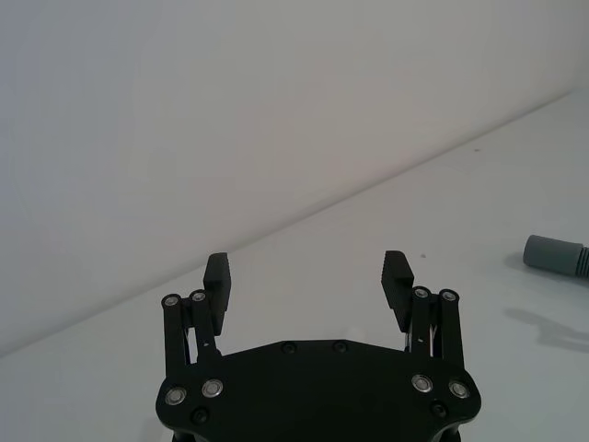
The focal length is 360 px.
Estimate the camera's range to the surface at (388, 209). Answer: 43.7 centimeters
how far away is the surface at (537, 98) from the surface at (344, 218) Answer: 55.0 centimeters
depth from camera for the surface at (537, 98) Answer: 69.9 centimeters
How much distance separates the camera from the surface at (144, 222)? Answer: 35.2 centimeters
does the surface at (220, 145) sit further than 71 centimeters away from the lens Answer: No
Depth-wise, which is further back, the surface at (108, 16) or the surface at (344, 218)? Answer: The surface at (344, 218)
Checking: how far is the surface at (411, 60) from my camera right now? Answer: 48.3 centimeters
What distance is there between the surface at (388, 209) and the surface at (108, 16)? Answer: 33.5 centimeters
